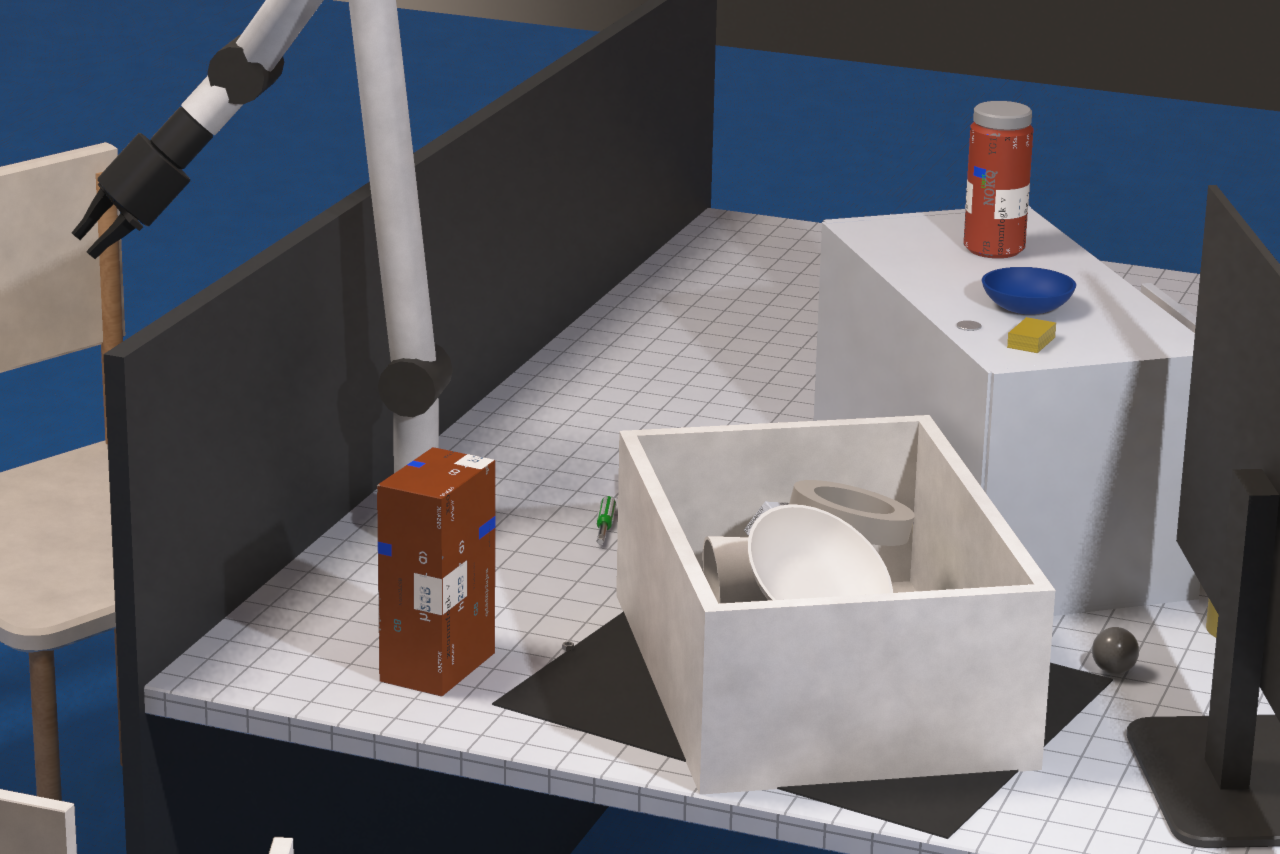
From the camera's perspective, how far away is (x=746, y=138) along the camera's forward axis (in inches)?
273.65

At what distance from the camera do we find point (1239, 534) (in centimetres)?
263.4

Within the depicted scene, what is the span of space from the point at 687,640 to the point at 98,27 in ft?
17.335

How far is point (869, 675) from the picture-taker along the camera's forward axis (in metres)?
2.686

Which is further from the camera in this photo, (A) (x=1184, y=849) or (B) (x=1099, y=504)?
(B) (x=1099, y=504)

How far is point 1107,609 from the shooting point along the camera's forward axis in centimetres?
305.5

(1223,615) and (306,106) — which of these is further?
(306,106)

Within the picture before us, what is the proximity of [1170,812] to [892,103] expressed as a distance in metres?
4.681

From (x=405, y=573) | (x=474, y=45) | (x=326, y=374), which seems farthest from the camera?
(x=474, y=45)

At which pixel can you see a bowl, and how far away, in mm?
(1028, 289), 3120 mm

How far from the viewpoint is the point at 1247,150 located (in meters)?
6.941

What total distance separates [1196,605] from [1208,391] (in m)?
0.313

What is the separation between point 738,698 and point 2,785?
1.783 m

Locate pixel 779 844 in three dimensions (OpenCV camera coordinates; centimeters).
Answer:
(17.8, 53.1, 407.9)

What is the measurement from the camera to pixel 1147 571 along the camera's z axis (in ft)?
10.015

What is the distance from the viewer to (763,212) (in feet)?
21.243

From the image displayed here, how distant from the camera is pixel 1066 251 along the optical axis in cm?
325.4

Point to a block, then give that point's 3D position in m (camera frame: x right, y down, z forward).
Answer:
(1031,335), at (0.364, -0.085, 2.979)

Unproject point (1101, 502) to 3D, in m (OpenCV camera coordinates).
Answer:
(0.433, 0.071, 3.009)
